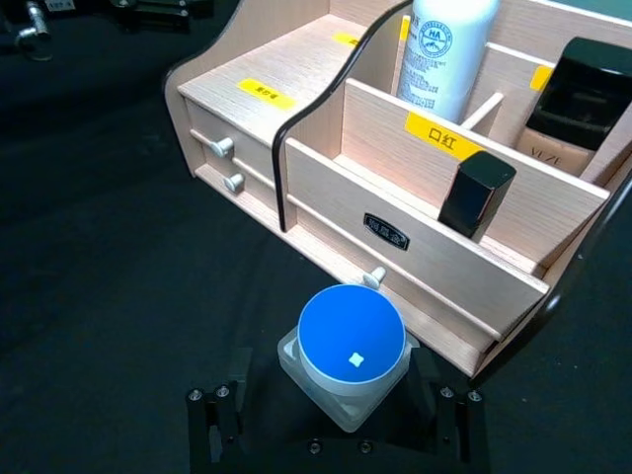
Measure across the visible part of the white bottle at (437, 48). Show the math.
True size ≈ 4.2 cm
Endpoints: (408, 39), (480, 62)
Apparent size = √((480 - 408)² + (62 - 39)²) = 76 px
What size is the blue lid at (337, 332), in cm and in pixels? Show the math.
True size ≈ 5.2 cm
Endpoints: (298, 328), (403, 340)
Apparent size = √((403 - 298)² + (340 - 328)²) = 106 px
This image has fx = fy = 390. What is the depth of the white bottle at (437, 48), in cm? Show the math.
Depth = focal length · true size / apparent size = 390 · 4.2 / 76 = 21.6 cm
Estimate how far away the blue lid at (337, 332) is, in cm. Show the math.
Depth = focal length · true size / apparent size = 390 · 5.2 / 106 = 19.1 cm
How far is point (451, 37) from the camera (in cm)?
19.9
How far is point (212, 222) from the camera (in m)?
0.309
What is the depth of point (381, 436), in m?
0.216
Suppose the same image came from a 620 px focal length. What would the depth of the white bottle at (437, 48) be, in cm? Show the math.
Depth = focal length · true size / apparent size = 620 · 4.2 / 76 = 34.3 cm
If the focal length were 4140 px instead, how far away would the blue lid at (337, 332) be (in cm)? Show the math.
Depth = focal length · true size / apparent size = 4140 · 5.2 / 106 = 203.1 cm
